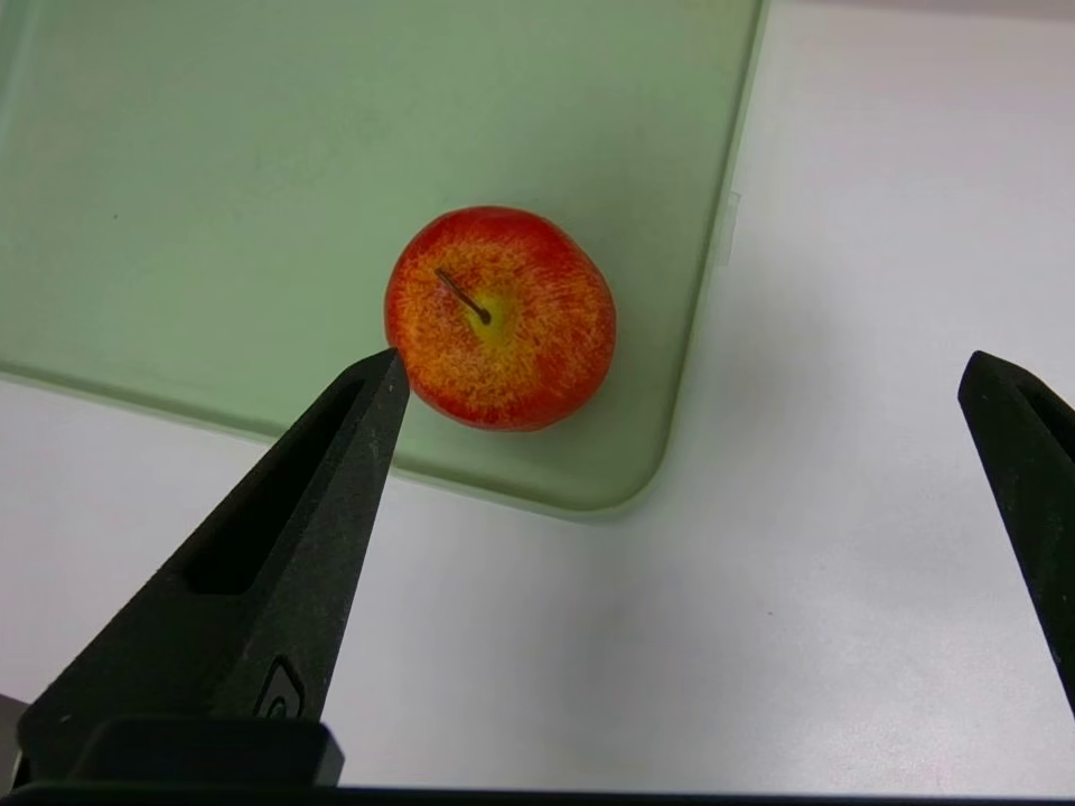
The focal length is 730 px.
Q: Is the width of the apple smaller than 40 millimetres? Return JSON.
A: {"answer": false}
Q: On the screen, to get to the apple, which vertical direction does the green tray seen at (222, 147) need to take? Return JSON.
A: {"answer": "down"}
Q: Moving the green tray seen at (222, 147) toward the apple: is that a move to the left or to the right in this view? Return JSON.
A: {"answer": "right"}
